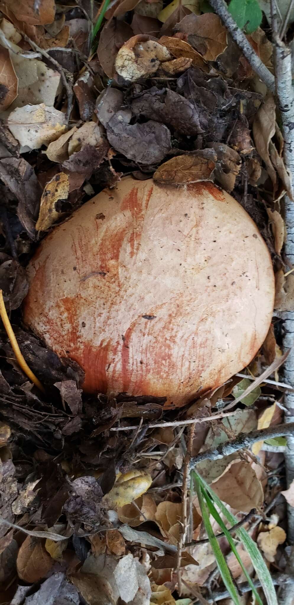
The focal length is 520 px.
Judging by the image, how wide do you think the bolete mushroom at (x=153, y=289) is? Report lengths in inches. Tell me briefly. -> Side to side, the width of the bolete mushroom at (x=153, y=289) is about 6 inches.
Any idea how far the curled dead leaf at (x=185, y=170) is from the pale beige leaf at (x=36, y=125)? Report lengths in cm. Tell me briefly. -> The curled dead leaf at (x=185, y=170) and the pale beige leaf at (x=36, y=125) are 10 centimetres apart.
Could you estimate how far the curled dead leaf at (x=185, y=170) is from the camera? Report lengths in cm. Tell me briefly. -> The curled dead leaf at (x=185, y=170) sits 33 centimetres from the camera.
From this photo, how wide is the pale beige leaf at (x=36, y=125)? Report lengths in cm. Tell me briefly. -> The pale beige leaf at (x=36, y=125) is roughly 3 centimetres across.
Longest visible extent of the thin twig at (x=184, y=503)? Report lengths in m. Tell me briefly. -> The length of the thin twig at (x=184, y=503) is about 0.11 metres.
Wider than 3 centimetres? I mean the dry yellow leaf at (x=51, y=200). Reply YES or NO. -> NO
